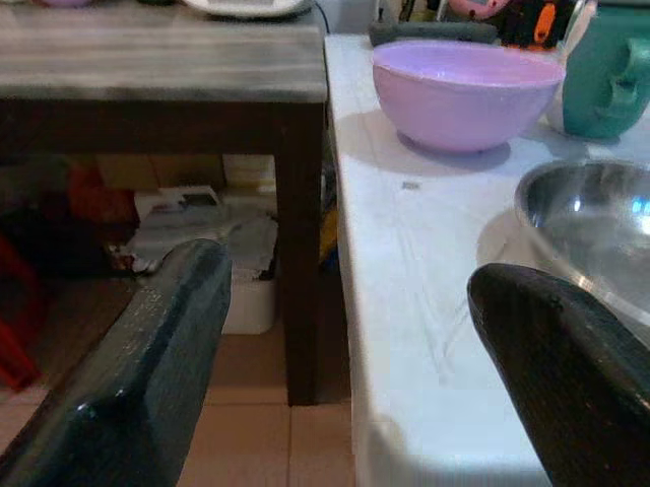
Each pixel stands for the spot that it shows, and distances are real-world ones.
Checking: how far is the spot at pixel (525, 323) from the spot at pixel (290, 386)? Tell me briefly.
Roughly 34.2 in.

Compare the depth of the spot at pixel (525, 311) and the spot at pixel (451, 24); which is closer to the camera? Tell me briefly.
That's the spot at pixel (525, 311).

whats closer to the camera the spot at pixel (290, 386) or the spot at pixel (525, 323)
Tell me briefly.
The spot at pixel (525, 323) is closer.

The spot at pixel (360, 65) or the spot at pixel (209, 274): which one is nearer the camera? Tell me briefly.
That's the spot at pixel (209, 274).

So how far away from us is the spot at pixel (605, 63) in this picture? Tell me briefly.
It's 12.2 in away.

